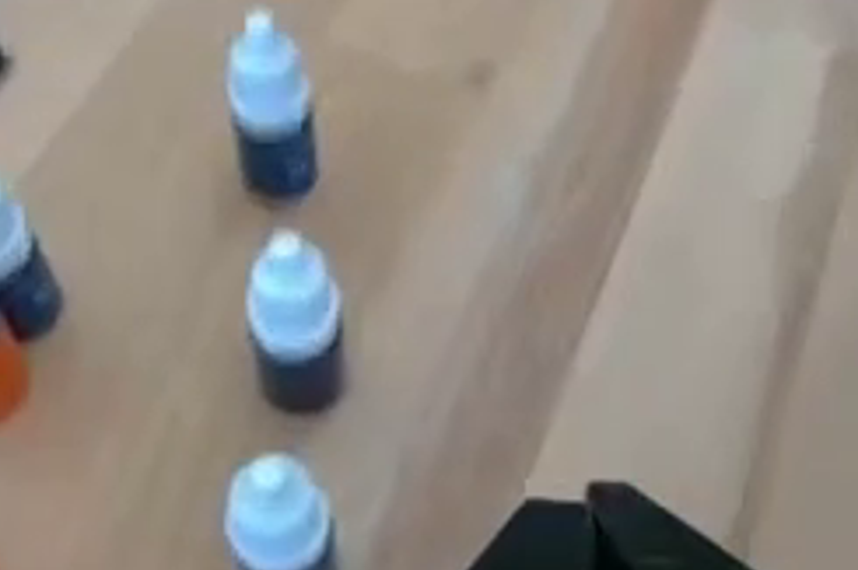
foreground pick, the small white-capped bottle near (295, 302) vs the blue-capped bottle near (271, 92) ... The small white-capped bottle.
distance between the small white-capped bottle near (295, 302) and the blue-capped bottle near (271, 92) ... 0.06 m.
sensor-to-white cap near (278, 505) distance ... 0.19 m.
